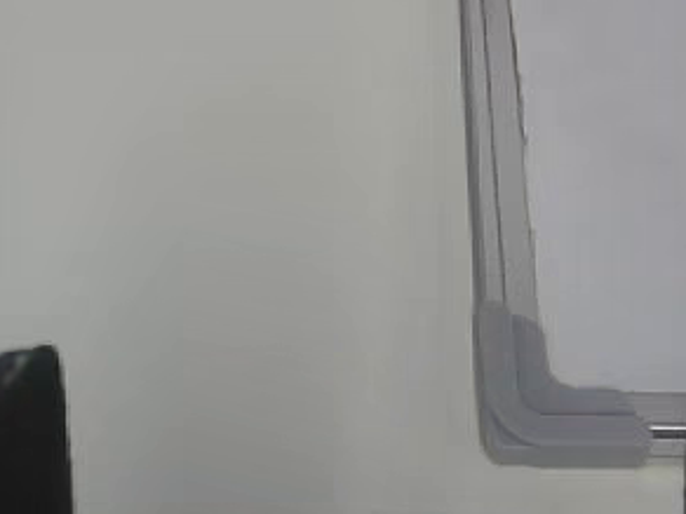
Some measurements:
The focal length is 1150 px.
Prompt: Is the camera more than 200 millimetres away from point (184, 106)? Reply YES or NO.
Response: YES.

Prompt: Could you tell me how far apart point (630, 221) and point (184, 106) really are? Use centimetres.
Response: 17.1

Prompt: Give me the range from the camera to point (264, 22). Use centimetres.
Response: 46.0

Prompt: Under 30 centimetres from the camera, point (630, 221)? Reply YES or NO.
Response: NO.

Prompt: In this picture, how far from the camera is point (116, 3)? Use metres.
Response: 0.468

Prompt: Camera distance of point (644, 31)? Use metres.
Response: 0.439

